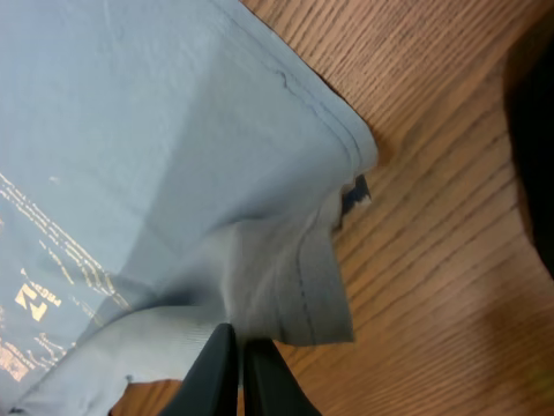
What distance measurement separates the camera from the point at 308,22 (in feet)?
0.62

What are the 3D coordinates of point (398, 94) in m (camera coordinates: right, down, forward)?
(0.060, -0.056, 0.192)

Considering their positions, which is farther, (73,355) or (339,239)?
(73,355)

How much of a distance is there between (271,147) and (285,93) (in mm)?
32

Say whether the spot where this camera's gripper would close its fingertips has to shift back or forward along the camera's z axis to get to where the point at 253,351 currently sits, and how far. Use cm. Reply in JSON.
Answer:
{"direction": "back", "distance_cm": 1.8}

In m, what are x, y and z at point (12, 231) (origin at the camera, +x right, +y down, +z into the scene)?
(-0.259, 0.023, 0.341)

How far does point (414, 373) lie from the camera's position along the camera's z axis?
0.26 meters

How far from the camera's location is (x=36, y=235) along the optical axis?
0.33 m

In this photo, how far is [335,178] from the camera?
0.22 m

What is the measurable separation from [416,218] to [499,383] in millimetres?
120

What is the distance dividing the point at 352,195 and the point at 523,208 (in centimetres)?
8.2

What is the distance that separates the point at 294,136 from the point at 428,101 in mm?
70

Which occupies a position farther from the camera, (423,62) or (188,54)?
(188,54)

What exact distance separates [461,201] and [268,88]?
119 mm

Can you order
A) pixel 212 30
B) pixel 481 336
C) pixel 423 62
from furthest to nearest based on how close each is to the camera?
pixel 481 336, pixel 212 30, pixel 423 62

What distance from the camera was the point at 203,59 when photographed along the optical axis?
21.4cm

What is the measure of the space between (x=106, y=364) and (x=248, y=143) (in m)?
0.29

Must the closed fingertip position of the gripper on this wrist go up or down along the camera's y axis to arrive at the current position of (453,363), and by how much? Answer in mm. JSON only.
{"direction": "down", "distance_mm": 63}

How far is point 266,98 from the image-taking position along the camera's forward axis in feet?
0.70

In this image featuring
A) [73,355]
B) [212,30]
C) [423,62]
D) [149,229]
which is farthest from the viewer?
[73,355]

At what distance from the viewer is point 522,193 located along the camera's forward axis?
194mm

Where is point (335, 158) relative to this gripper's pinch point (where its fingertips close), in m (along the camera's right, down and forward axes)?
(0.042, -0.062, 0.121)

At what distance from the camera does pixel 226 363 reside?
0.07 meters

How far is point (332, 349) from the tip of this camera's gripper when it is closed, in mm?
198

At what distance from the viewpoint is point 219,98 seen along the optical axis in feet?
0.72

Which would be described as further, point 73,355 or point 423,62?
point 73,355

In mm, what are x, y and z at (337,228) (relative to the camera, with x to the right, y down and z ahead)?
(36, 12, 233)
